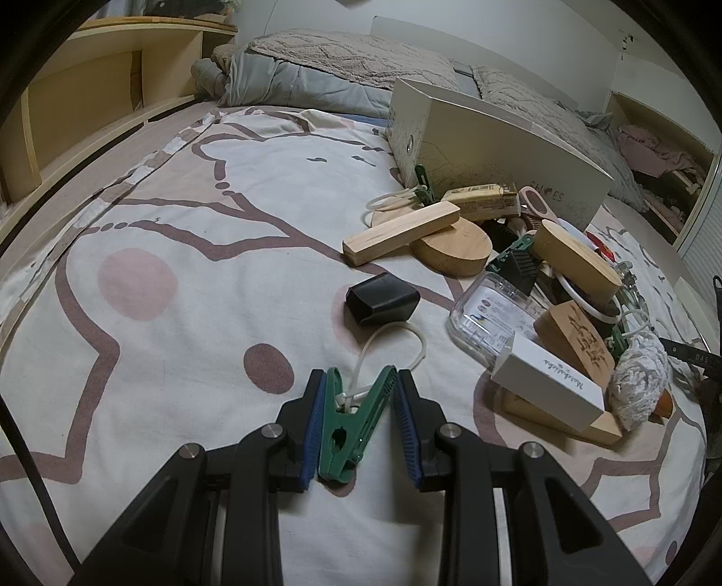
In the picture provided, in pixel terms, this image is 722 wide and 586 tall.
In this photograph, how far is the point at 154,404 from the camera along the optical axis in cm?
8.7

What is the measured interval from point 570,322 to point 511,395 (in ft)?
0.231

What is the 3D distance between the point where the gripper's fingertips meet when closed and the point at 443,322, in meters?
0.062

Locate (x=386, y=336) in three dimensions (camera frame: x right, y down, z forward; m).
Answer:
(0.014, 0.014, 0.142)

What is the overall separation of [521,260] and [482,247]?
3.3 centimetres

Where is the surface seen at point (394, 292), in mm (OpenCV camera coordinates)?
(18, -8, 136)

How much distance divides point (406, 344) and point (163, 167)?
292 millimetres

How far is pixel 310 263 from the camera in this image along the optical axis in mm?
170

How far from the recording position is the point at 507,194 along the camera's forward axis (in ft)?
0.667

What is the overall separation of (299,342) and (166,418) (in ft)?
0.234

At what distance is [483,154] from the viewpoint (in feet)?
0.798

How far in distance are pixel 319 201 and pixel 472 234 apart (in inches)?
5.23

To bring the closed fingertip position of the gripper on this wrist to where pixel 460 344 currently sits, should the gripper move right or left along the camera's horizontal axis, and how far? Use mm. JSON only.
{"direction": "right", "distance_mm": 57}

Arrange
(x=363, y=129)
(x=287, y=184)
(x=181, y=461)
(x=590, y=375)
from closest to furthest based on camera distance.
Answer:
(x=181, y=461) < (x=590, y=375) < (x=287, y=184) < (x=363, y=129)

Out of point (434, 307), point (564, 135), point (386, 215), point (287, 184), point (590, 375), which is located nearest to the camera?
point (590, 375)

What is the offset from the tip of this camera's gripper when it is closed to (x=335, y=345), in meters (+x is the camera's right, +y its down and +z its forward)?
(-0.011, -0.017, 0.001)

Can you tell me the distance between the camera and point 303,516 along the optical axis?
2.93 inches

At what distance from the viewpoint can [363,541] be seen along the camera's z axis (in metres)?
0.071

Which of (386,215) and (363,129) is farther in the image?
(363,129)

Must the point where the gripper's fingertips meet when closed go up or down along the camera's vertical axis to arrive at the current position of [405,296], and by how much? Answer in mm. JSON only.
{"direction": "up", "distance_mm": 41}

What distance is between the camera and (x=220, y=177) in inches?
8.79

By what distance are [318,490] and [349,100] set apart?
2.671ft

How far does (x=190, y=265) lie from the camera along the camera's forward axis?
0.458ft

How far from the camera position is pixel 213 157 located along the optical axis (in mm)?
246

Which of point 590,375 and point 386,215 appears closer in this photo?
point 590,375

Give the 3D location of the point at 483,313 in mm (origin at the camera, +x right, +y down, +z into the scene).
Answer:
(78, 3, 161)
